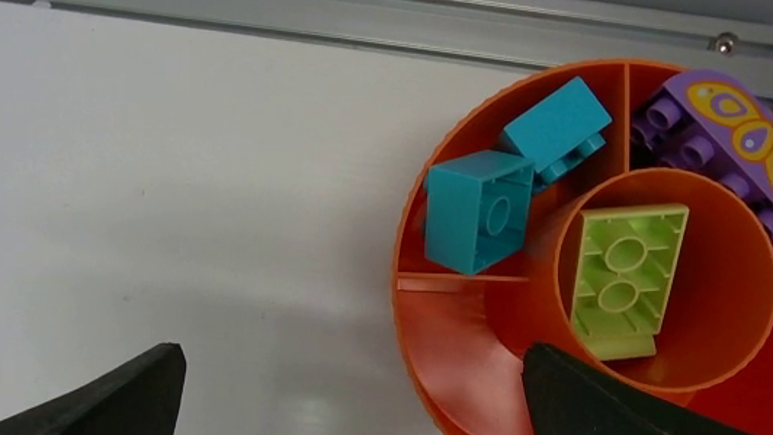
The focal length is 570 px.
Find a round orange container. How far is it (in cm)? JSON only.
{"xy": [734, 333], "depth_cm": 16.3}
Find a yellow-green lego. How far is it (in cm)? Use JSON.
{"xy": [631, 245], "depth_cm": 17.9}
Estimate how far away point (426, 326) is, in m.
0.256
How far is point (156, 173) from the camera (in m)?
0.280
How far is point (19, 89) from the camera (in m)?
0.286
